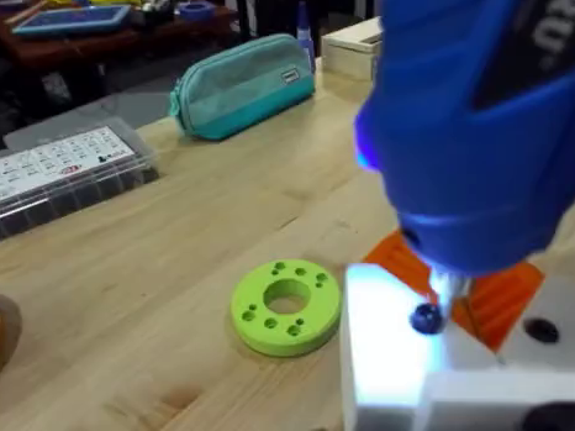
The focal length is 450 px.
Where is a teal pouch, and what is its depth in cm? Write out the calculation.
Location: (249, 80)
Endpoints: (222, 52), (256, 121)
Size in the image = √((256 − 222)² + (121 − 52)²) = 77 px
Physical size ≈ 10.0 cm
Distance from the camera = focal length × physical size / size in the image = 450 × 10.0 / 77 = 58.4 cm
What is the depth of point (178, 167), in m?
0.56
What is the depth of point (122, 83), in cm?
285.0
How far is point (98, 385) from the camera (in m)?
0.32
